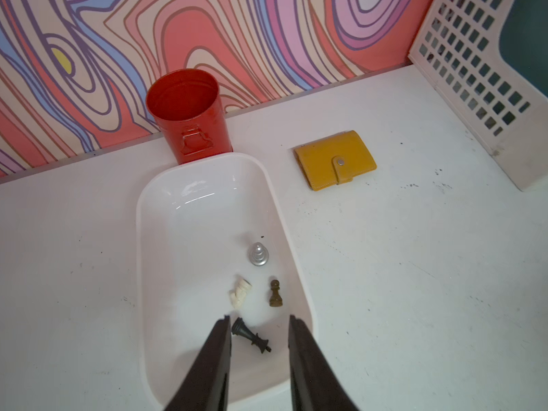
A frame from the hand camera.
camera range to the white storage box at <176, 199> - 0.315 m
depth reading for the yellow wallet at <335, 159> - 0.354 m
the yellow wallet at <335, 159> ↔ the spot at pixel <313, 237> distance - 0.118 m
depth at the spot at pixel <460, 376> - 0.253 m
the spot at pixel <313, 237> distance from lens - 0.318 m
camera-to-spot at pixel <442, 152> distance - 0.384 m
